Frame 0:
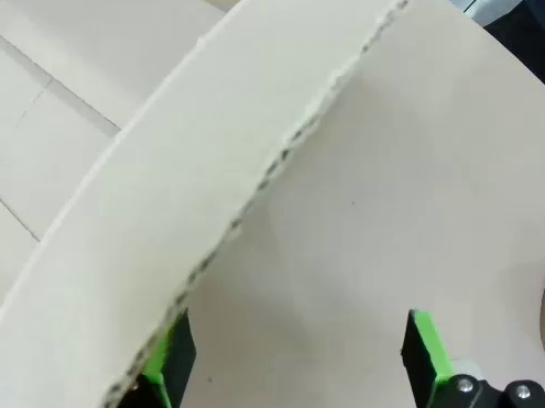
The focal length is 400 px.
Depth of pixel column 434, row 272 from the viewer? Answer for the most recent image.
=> 26.4 centimetres
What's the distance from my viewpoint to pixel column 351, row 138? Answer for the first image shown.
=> 27.5 centimetres
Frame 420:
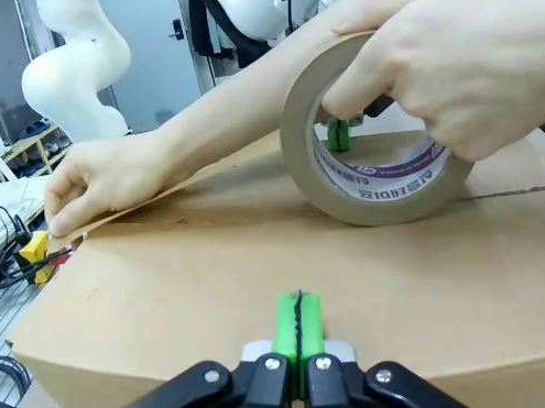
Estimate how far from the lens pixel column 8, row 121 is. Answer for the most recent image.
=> 272.2 centimetres
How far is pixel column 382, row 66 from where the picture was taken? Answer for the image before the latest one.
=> 28.8 centimetres
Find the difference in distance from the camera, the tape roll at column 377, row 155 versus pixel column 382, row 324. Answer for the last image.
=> 13.6 centimetres
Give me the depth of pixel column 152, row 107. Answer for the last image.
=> 386.1 centimetres
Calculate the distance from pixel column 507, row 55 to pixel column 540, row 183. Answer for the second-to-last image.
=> 12.4 centimetres
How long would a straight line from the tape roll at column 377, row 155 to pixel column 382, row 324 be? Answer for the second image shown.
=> 16.7 centimetres
